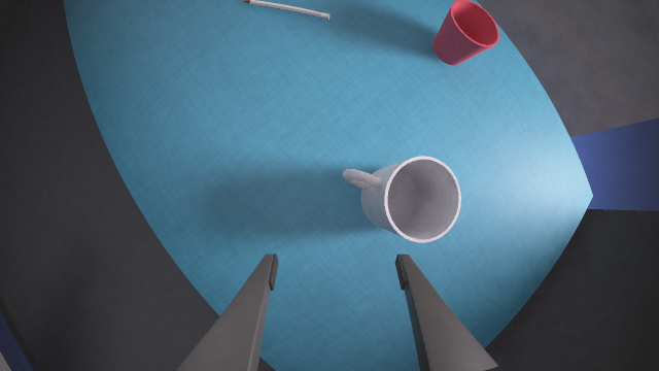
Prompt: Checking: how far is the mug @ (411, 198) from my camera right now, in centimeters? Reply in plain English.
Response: The distance from the camera to the mug @ (411, 198) comes out to 34.5 centimetres.

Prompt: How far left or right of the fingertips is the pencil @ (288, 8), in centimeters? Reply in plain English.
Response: The off-center distance of the pencil @ (288, 8) from the gripper centerline is 6.8 centimetres left.

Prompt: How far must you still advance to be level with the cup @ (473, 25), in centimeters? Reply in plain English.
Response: The forward distance from the fingertips along the approach axis to the cup @ (473, 25) is 30.0 centimetres.

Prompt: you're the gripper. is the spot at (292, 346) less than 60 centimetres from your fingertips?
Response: yep

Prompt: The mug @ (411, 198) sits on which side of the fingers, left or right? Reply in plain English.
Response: Relative to my fingers, the mug @ (411, 198) is on my right.

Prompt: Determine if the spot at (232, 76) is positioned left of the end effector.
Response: yep

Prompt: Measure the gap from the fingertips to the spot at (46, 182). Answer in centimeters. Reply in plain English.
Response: Distance from the claw tips to the spot at (46, 182) is estimated at 30.2 centimetres.

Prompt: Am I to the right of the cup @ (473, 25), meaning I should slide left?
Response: nope

